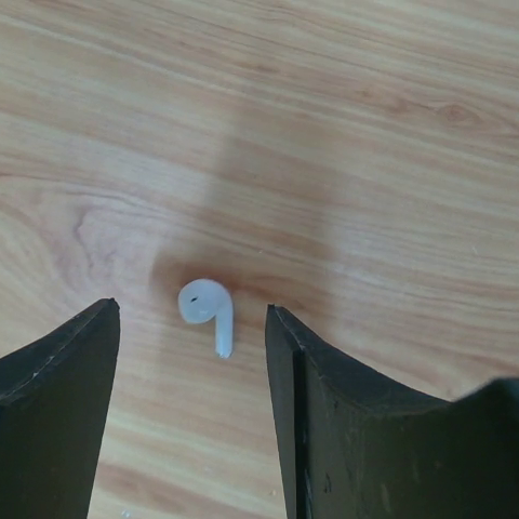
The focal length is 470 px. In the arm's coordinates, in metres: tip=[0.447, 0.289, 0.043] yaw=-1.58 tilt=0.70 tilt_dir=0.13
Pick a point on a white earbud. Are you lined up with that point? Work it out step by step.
White earbud: pixel (204, 300)
Where the gripper would land if lowered straight down: (196, 300)
Error right in the image ≈ 0.003 m
Error up in the image ≈ 0.000 m
Image right, in the arm's axes = (cos(yaw), sin(yaw)) = (cos(-1.58), sin(-1.58)) = (-0.009, -1.000)
Image up, in the arm's axes = (-sin(yaw), cos(yaw)) = (1.000, -0.009)
Move = error right × image right + error up × image up = 0.003 × (-0.009, -1.000) + 0.000 × (1.000, -0.009) = (0.000, -0.003) m
Target = tip + move = (0.447, 0.289) + (0.000, -0.003) = (0.447, 0.286) m
Distance to move = √(0.000² + (-0.003)²) = 0.003 m
Lined up (within 0.02 m)? 0.003 < 0.02, so yes
